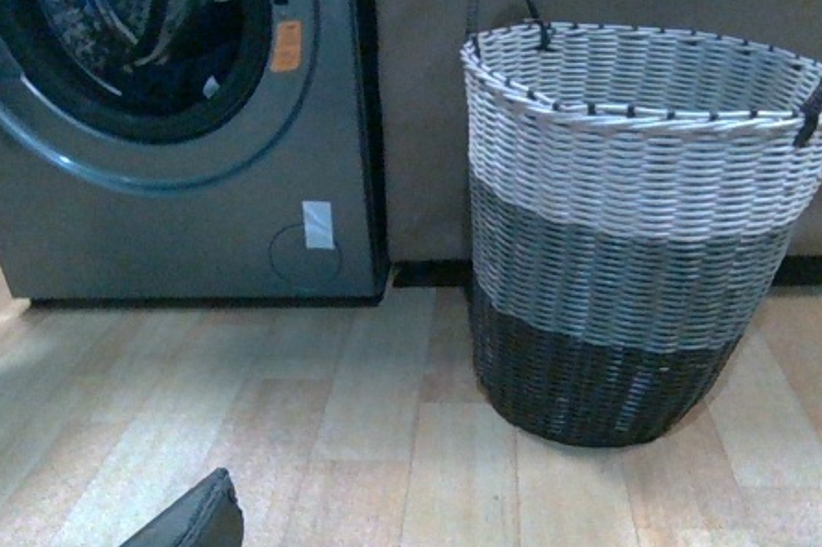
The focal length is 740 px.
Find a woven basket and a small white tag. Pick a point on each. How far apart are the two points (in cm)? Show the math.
Woven basket: pixel (649, 161), depth ~ 69.8 cm
Small white tag: pixel (320, 215), depth ~ 107.2 cm
Gap in the image plane ~ 38.4 cm
Depth gap = 107.2 - 69.8 = 37.4 cm
Total distance = sqrt(gap in the image plane**2 + depth gap**2) = sqrt(38.4**2 + 37.4**2) = 53.6 cm
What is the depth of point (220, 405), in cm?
97.3
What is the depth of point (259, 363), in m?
1.050
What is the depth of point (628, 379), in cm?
83.2
